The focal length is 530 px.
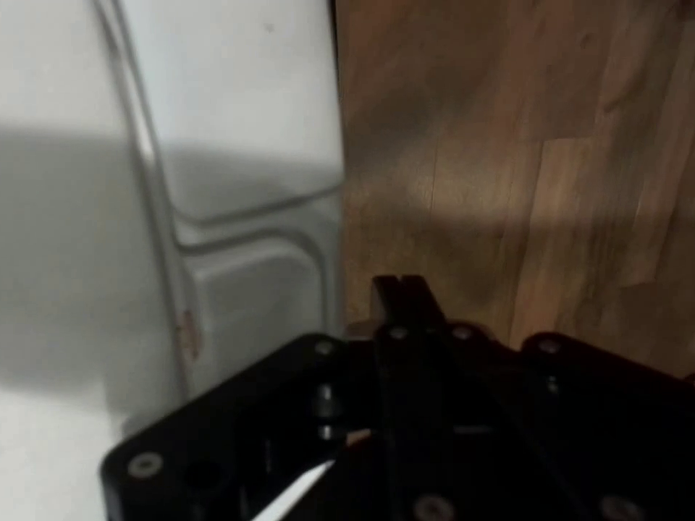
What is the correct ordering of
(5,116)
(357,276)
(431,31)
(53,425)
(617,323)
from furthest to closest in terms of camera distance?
(617,323) → (357,276) → (431,31) → (53,425) → (5,116)

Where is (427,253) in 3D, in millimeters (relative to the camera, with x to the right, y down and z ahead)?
(129, -11, 880)

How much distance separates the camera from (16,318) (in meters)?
0.089

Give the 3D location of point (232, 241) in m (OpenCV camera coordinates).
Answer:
(-0.024, -0.004, 0.108)

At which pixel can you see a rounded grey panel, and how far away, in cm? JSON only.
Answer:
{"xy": [263, 300], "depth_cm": 11.6}

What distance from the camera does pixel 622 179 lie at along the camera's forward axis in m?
1.005

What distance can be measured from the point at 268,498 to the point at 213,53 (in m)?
0.086

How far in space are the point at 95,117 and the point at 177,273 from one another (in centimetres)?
3.3

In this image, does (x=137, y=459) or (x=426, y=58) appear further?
(x=426, y=58)

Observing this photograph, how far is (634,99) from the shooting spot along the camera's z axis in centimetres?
94.3

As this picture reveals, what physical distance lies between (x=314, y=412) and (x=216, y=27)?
83 mm

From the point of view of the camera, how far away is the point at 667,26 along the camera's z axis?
35.99 inches

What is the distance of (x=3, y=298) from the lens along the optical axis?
0.285 ft

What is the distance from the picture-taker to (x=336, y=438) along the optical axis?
12.8 cm

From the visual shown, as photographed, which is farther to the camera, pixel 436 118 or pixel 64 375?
pixel 436 118

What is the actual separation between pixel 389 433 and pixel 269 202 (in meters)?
0.052

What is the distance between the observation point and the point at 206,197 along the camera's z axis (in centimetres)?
10.1

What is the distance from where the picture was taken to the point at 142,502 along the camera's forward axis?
0.252 feet
